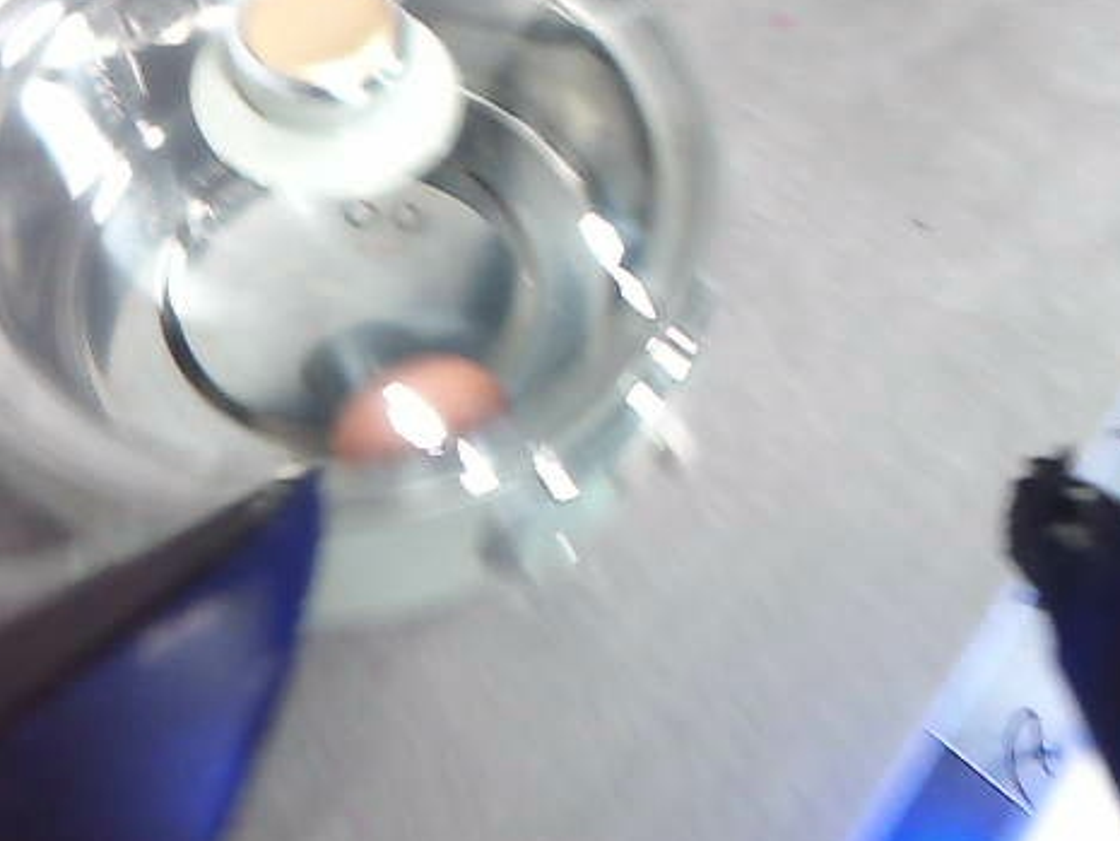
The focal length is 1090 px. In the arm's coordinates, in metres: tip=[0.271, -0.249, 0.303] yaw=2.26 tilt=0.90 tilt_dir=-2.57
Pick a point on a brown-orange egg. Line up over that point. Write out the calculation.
Brown-orange egg: at (417, 406)
Where the gripper would land: (553, 781)
Offset right in the picture ≈ -0.054 m
Offset up in the picture ≈ 0.106 m
Picture right, in the arm's axes = (cos(yaw), sin(yaw)) = (cos(2.26), sin(2.26)) = (-0.636, 0.772)
Picture up, in the arm's axes = (-sin(yaw), cos(yaw)) = (-0.772, -0.636)
Move = offset right * picture right + offset up * picture up = -0.054 * (-0.636, 0.772) + 0.106 * (-0.772, -0.636) = (-0.047, -0.109) m
Goal = tip + move = (0.271, -0.249) + (-0.047, -0.109) = (0.224, -0.358) m
Length of the move = sqrt((-0.047)^2 + (-0.109)^2) = 0.119 m
Lined up already (within 0.02 m)? 0.119 >= 0.02, so no
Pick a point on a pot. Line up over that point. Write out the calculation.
Pot: at (437, 555)
Where the gripper would land: (553, 781)
Offset right in the picture ≈ -0.042 m
Offset up in the picture ≈ 0.054 m
Picture right, in the arm's axes = (cos(yaw), sin(yaw)) = (cos(2.26), sin(2.26)) = (-0.636, 0.772)
Picture up, in the arm's axes = (-sin(yaw), cos(yaw)) = (-0.772, -0.636)
Move = offset right * picture right + offset up * picture up = -0.042 * (-0.636, 0.772) + 0.054 * (-0.772, -0.636) = (-0.015, -0.067) m
Goal = tip + move = (0.271, -0.249) + (-0.015, -0.067) = (0.256, -0.316) m
Length of the move = sqrt((-0.015)^2 + (-0.067)^2) = 0.069 m
Lined up already (within 0.02 m)? 0.069 >= 0.02, so no
